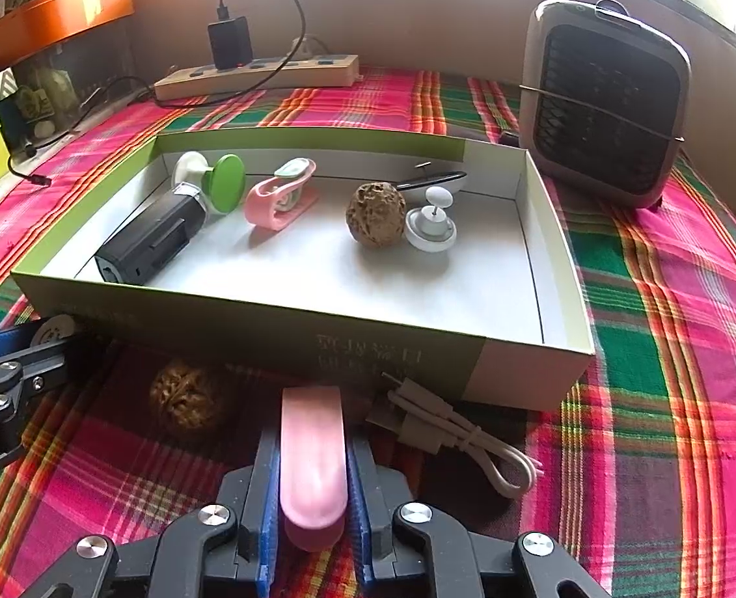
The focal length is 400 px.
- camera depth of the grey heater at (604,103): 20.2 cm
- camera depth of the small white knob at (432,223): 18.0 cm
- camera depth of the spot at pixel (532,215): 19.3 cm
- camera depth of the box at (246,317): 12.1 cm
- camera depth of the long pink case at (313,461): 9.8 cm
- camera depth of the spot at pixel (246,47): 41.7 cm
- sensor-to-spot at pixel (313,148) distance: 22.9 cm
